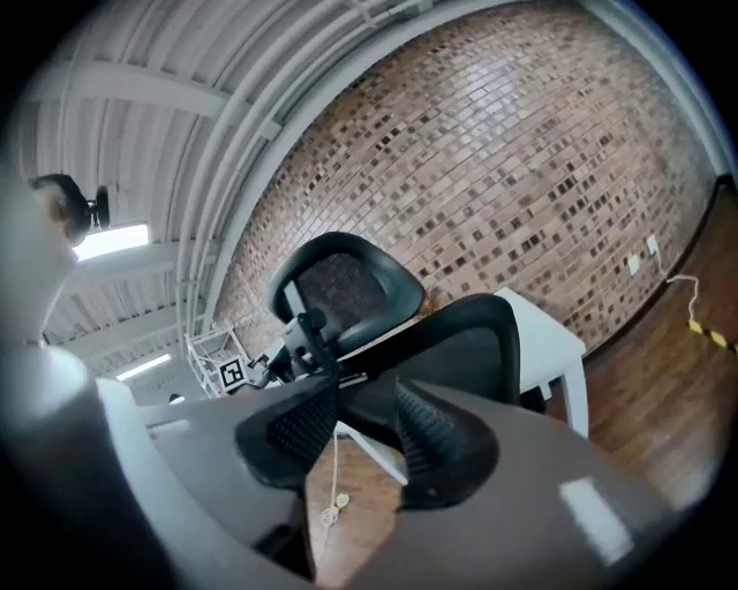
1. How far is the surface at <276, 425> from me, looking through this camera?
Around 5.5 cm.
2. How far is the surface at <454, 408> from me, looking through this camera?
Around 6.4 cm.
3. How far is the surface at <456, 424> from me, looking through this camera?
Around 5.7 cm.
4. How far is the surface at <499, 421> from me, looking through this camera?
Around 4.8 cm.
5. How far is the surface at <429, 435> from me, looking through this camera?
Around 7.3 cm.
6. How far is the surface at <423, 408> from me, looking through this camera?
Around 7.9 cm.
